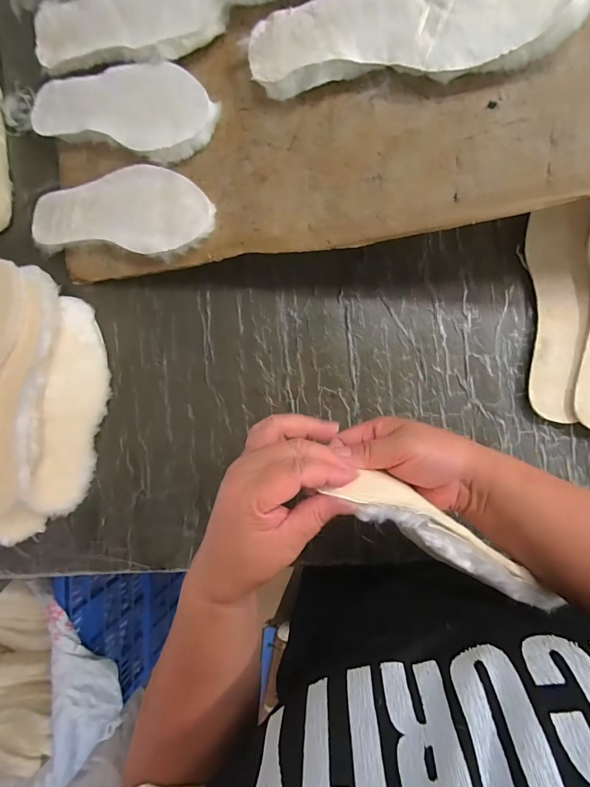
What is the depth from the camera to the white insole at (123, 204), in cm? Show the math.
Edge pixels: (34, 207), (216, 213)
Actual size parallel to the image plane ≈ 22.0 cm
Apparent size = sqrt((216 - 34)^2 + (213 - 207)^2) = 182 px
Focal length ≈ 380 px
Depth = focal length * actual size / apparent size = 380 * 22.0 / 182 = 45.9 cm
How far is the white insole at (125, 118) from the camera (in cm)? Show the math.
Edge pixels: (37, 91), (214, 132)
Actual size parallel to the image plane ≈ 21.3 cm
Apparent size = sqrt((214 - 37)^2 + (132 - 91)^2) = 182 px
Depth = focal length * actual size / apparent size = 380 * 21.3 / 182 = 44.5 cm
